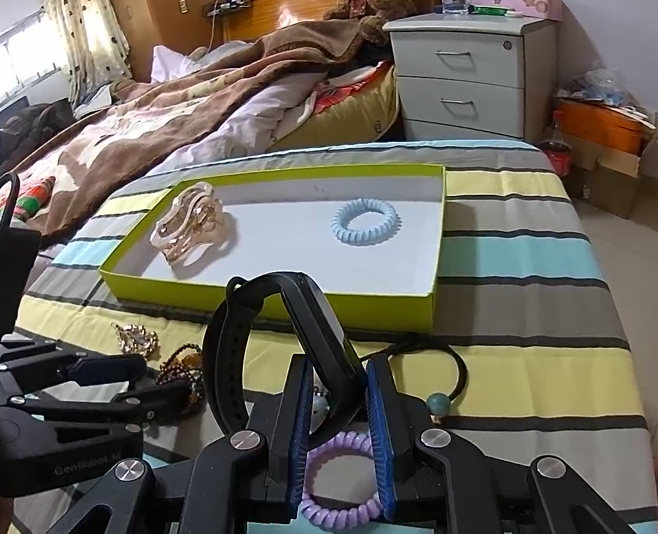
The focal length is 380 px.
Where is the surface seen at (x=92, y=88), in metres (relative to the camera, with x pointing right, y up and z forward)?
(-1.712, 1.296, 2.124)

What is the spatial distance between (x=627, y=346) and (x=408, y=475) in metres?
0.188

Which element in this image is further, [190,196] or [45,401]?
[190,196]

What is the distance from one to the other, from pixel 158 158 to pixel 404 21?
744 millimetres

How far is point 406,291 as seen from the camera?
24.3cm

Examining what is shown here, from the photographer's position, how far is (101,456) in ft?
0.392

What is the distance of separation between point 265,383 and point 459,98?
95.4 centimetres

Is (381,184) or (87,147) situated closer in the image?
(381,184)

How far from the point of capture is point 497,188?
311 millimetres

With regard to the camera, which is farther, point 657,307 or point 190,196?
point 657,307

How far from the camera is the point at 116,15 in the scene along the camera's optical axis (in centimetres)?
192.7

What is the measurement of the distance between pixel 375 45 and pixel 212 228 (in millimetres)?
988

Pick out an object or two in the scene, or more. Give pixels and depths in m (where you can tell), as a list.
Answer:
- black watch (277, 345): 0.233 m
- purple coil hair tie (338, 486)
- green tray (274, 305)

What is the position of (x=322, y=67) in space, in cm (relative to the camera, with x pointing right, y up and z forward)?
(-2.1, 57.7, 98.8)

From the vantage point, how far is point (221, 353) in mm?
129

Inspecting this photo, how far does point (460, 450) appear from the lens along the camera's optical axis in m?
0.070

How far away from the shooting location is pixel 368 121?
1.017 meters

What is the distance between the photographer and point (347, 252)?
283 mm
